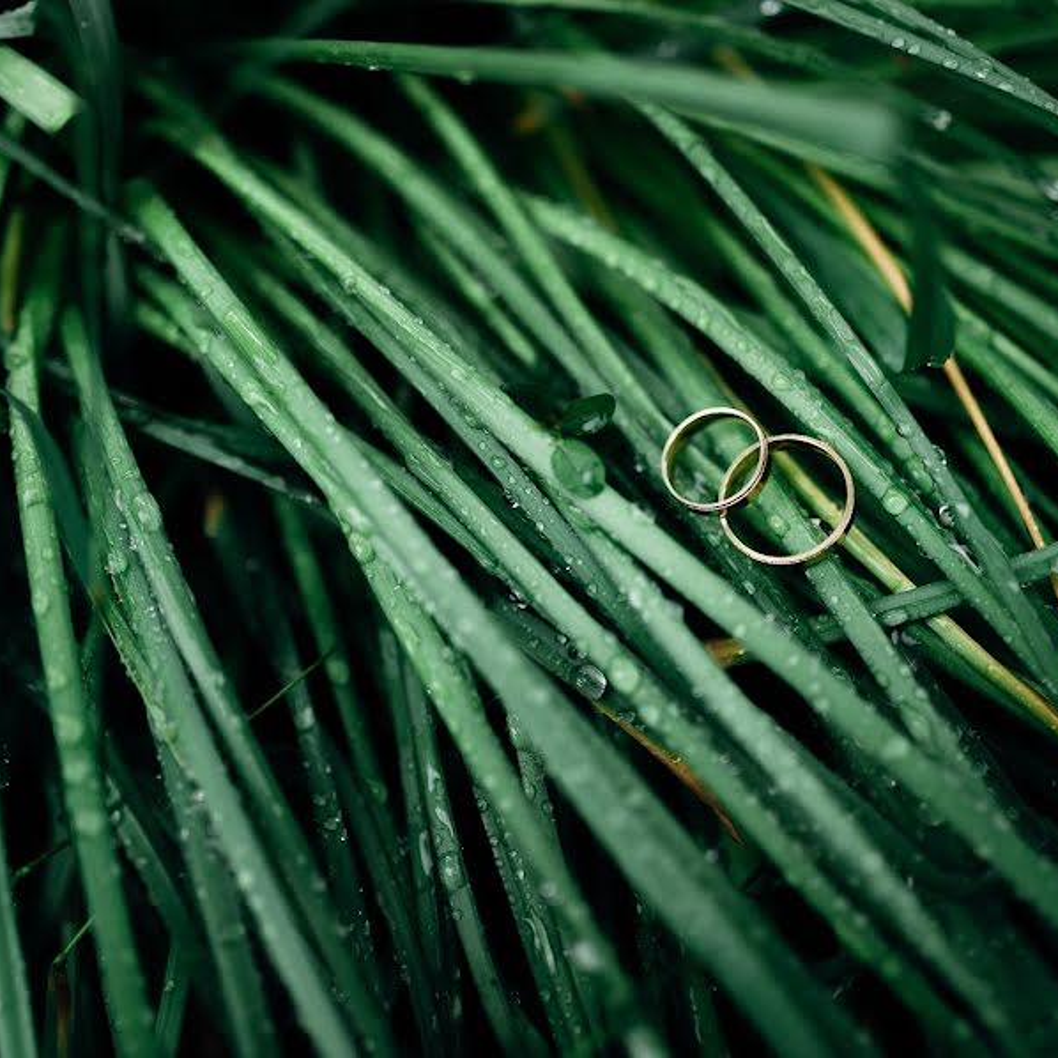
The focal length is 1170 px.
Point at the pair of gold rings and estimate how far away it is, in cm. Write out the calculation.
Pixel: (754, 480)
Edges: (669, 436), (848, 528)
Span in the image = √((848 − 669)² + (528 − 436)²) = 201 px
Physical span ≈ 3.5 cm
Distance = focal length × physical span ÷ span in the image = 1170 × 3.5 ÷ 201 = 20.4 cm
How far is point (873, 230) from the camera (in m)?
0.250
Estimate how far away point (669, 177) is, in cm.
26.8
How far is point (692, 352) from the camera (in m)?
0.230
